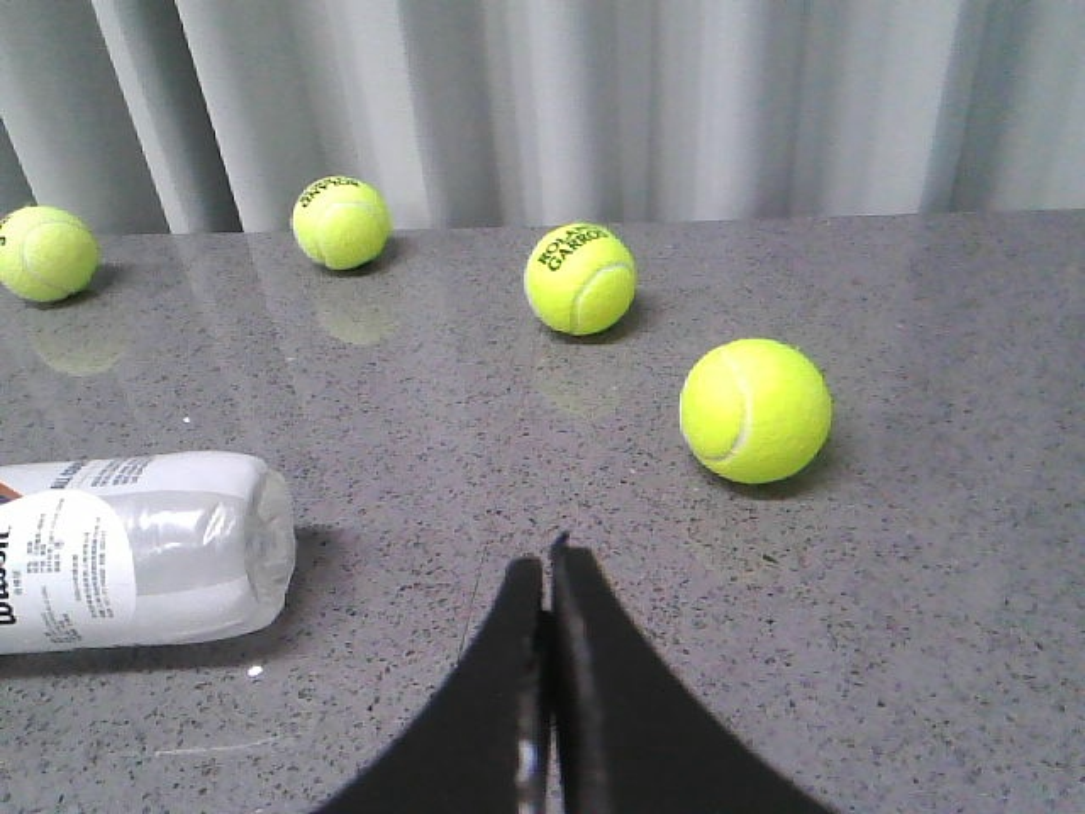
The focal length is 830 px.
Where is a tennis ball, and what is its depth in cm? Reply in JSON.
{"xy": [755, 406], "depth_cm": 35.8}
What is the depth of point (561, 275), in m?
0.481
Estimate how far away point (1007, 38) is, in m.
0.574
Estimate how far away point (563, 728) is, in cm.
9.2
